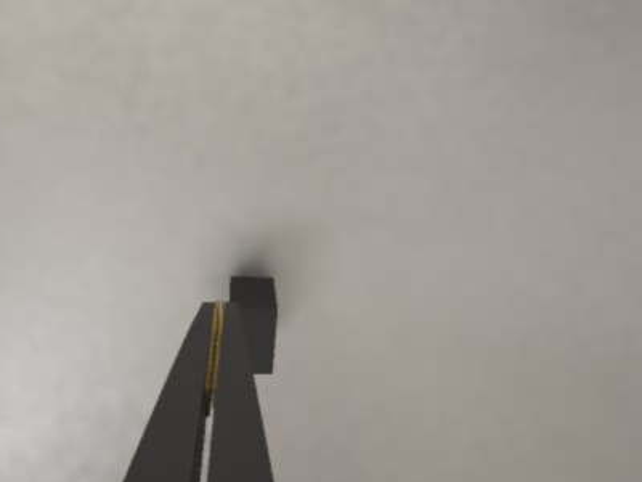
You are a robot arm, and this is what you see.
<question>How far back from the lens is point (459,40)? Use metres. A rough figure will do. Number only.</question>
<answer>0.24</answer>
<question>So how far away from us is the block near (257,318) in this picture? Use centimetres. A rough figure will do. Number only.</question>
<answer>24</answer>
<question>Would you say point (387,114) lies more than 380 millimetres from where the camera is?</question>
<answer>No</answer>
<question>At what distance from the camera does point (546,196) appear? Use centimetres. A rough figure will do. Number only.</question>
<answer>27</answer>
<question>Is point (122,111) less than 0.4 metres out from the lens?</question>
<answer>Yes</answer>
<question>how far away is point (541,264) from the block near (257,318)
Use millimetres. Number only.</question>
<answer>150</answer>
